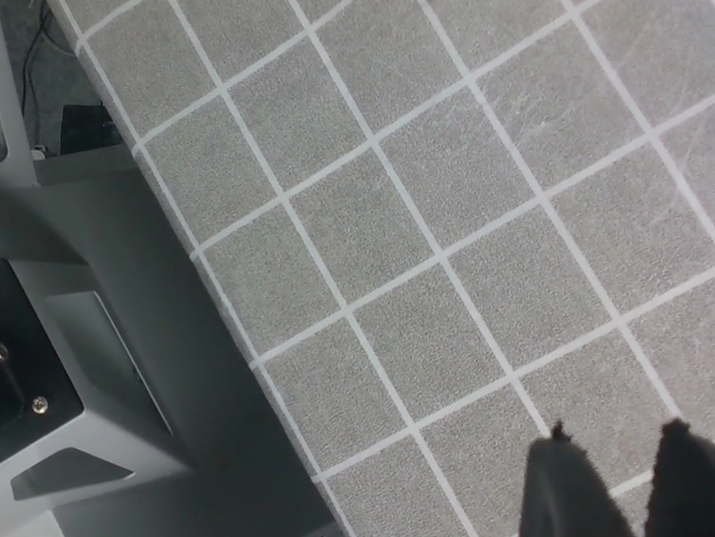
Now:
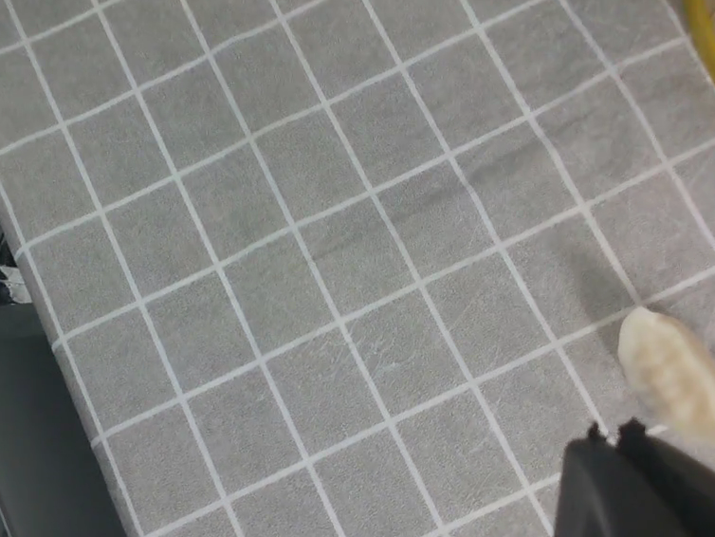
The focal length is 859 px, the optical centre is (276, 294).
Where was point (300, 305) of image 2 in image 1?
[416, 65]
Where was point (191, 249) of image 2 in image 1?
[274, 13]
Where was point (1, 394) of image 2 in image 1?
[112, 229]
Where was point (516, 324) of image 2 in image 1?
[708, 49]
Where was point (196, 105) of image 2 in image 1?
out of view
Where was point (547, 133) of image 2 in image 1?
out of view
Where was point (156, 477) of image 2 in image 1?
[265, 291]
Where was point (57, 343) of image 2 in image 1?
[135, 150]
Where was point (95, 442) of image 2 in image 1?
[193, 257]
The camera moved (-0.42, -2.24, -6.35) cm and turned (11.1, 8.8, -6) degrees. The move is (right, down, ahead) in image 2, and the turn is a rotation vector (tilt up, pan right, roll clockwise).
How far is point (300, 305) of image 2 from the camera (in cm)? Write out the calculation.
Match in image 1: (416, 65)
Lens distortion: small
Without the rotation = (416, 65) rotated by (-11.1, -8.8, 6) degrees = (294, 247)
Disparity in y = 247 - 305 = -58 px
Pixels from centre = 247 - 294 = -47 px
Depth = (focal length * move down - pixels from centre * move ahead) / disparity = (859 * (-2.24) - (-47) * (-6.35)) / (-58) = (-1924.16 - 298.45) / (-58) = -2222.61 / (-58) = 38.3 cm
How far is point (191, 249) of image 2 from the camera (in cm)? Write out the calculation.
Match in image 1: (274, 13)
Lens distortion: small
Without the rotation = (274, 13) rotated by (-11.1, -8.8, 6) degrees = (164, 181)
Disparity in y = 181 - 249 = -68 px
Pixels from centre = 181 - 294 = -113 px
Depth = (focal length * move down - pixels from centre * move ahead) / disparity = (859 * (-2.24) - (-113) * (-6.35)) / (-68) = (-1924.16 - 717.55) / (-68) = -2641.71 / (-68) = 38.8 cm
